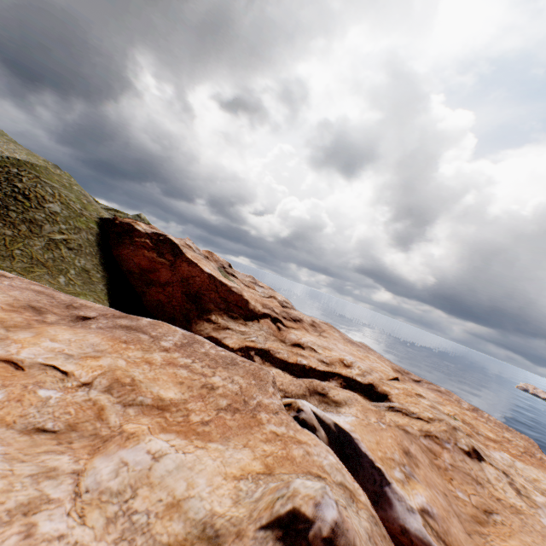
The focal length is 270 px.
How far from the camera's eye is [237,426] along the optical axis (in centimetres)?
1450

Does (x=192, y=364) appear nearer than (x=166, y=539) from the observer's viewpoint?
No

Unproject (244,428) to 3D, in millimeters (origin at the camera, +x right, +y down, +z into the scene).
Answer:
(-1516, 8256, 14477)

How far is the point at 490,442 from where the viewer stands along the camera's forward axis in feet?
120

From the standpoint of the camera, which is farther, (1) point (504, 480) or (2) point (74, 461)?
(1) point (504, 480)

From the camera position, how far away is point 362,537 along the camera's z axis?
31.2ft

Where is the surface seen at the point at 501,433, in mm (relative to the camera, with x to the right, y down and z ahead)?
(33464, 23581, 40031)

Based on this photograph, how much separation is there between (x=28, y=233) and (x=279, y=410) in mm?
29208

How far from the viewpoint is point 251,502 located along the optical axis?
10.1m

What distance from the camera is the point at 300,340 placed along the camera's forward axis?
38156 mm

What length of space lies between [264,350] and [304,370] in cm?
487

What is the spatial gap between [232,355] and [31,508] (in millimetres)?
13137

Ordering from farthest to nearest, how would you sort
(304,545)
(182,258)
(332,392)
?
(182,258)
(332,392)
(304,545)

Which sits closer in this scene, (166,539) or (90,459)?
(166,539)

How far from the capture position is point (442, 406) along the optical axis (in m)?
41.8

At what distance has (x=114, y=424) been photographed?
12.4 meters

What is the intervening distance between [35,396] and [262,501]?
431 inches

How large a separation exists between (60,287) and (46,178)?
18.2 metres

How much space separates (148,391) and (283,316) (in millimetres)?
29068

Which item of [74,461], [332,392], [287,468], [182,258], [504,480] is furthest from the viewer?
[182,258]

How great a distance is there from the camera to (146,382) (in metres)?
15.4

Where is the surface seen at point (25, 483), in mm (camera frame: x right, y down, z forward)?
(-7894, 6698, 8695)

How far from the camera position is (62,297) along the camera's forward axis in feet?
68.0
